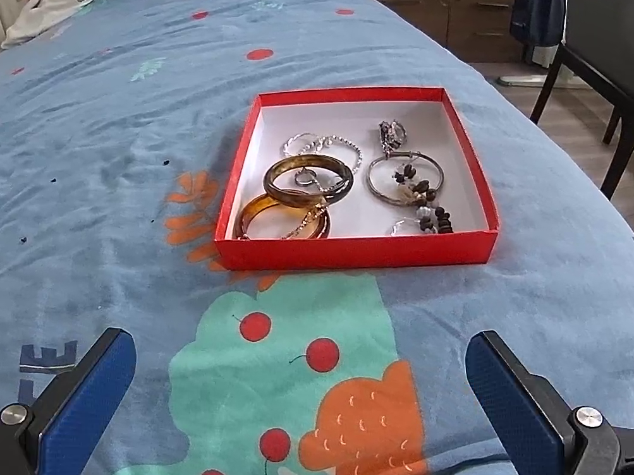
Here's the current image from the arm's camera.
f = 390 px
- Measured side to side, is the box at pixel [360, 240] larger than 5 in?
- Yes.
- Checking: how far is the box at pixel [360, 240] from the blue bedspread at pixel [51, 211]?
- 12.8 in.
